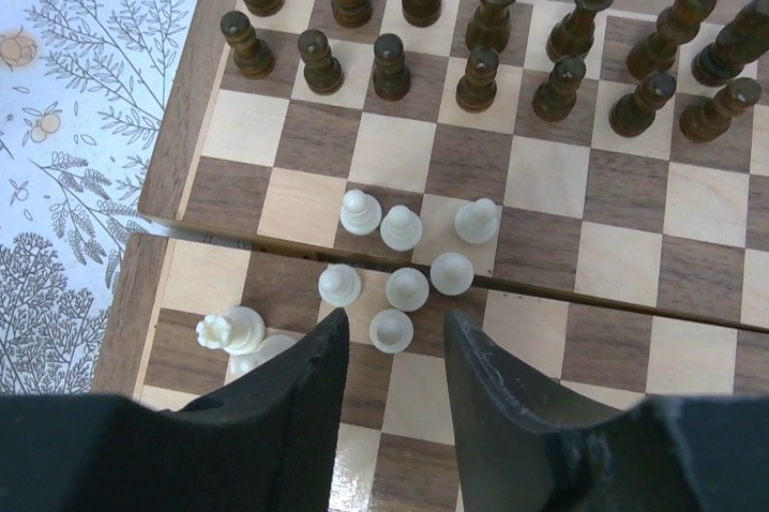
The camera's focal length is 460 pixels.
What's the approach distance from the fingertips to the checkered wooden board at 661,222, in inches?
1.7

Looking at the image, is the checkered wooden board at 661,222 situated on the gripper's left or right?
right

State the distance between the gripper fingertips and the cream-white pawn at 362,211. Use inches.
1.6

